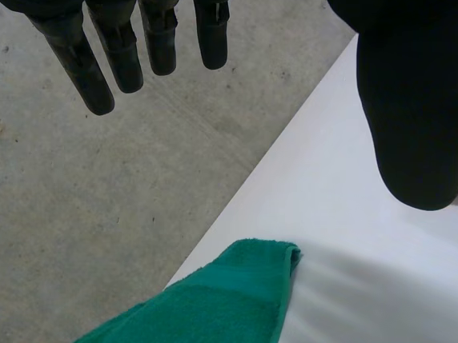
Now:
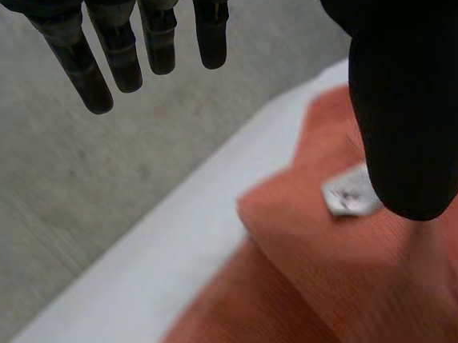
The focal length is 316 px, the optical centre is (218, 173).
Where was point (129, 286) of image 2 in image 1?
[321, 153]
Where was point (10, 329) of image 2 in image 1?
[212, 211]
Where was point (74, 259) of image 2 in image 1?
[244, 157]
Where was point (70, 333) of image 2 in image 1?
[279, 194]
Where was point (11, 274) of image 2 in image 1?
[203, 172]
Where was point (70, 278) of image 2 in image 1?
[244, 172]
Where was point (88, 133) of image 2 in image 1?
[234, 49]
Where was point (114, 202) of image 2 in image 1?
[265, 107]
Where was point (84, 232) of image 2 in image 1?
[247, 134]
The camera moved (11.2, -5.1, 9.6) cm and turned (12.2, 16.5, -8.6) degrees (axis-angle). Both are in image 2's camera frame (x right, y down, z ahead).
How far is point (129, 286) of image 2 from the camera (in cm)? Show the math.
In image 1: (321, 153)
Lens distortion: small
Without the rotation = (321, 153) rotated by (-12.2, -16.5, 8.6) degrees = (224, 229)
Parallax in x = 224 - 129 = 95 px
Pixels from centre = 224 - 218 = 6 px
Depth = (focal length × move right - pixels from centre × move ahead) / parallax = (316 × 11.2 - 6 × 9.6) / 95 = (3539.2 - 57.6) / 95 = 3481.6 / 95 = 36.6 cm
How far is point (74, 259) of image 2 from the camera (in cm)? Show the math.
In image 1: (244, 157)
Lens distortion: small
Without the rotation = (244, 157) rotated by (-12.2, -16.5, 8.6) degrees = (149, 222)
Parallax in x = 149 - 74 = 75 px
Pixels from centre = 149 - 218 = -69 px
Depth = (focal length × move right - pixels from centre × move ahead) / parallax = (316 × 11.2 - (-69) × 9.6) / 75 = (3539.2 - (-662.4)) / 75 = 4201.6 / 75 = 56.0 cm
